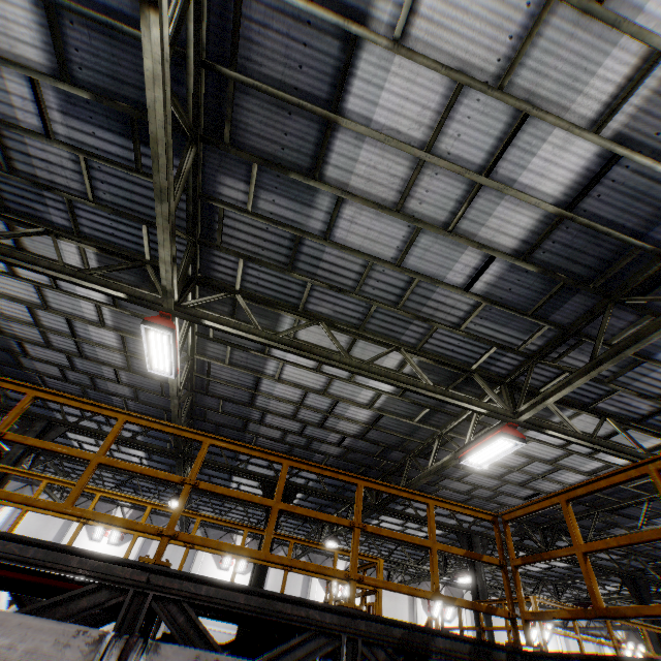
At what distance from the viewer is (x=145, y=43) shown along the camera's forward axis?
11.2 feet

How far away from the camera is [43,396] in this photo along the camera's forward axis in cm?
377

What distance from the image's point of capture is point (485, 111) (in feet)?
14.3

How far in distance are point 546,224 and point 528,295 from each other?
1.46m

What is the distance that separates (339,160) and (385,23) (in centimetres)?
163

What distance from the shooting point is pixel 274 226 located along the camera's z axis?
236 inches

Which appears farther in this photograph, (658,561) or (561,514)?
(658,561)

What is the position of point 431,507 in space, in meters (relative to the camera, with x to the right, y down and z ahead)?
(1.32, 2.32, 4.32)

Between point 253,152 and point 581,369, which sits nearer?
point 253,152

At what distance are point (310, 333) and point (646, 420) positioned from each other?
8.66 m

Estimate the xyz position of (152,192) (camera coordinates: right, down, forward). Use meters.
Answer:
(-3.16, -2.45, 5.87)

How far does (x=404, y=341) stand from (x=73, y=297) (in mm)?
8154

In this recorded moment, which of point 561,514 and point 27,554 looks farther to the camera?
point 561,514

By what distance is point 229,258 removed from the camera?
21.8 feet

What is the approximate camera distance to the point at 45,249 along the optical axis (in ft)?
23.6

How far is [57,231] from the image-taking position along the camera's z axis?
6590 mm

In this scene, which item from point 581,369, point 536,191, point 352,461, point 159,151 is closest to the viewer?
point 159,151

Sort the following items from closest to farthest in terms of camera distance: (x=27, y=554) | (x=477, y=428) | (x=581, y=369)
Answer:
(x=27, y=554) < (x=581, y=369) < (x=477, y=428)

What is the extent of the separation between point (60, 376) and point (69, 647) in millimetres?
11488

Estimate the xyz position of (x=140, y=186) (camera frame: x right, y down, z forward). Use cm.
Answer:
(-334, -254, 582)

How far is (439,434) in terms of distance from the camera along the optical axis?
32.6ft

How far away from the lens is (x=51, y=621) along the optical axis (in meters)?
2.44

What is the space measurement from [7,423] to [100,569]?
1849mm
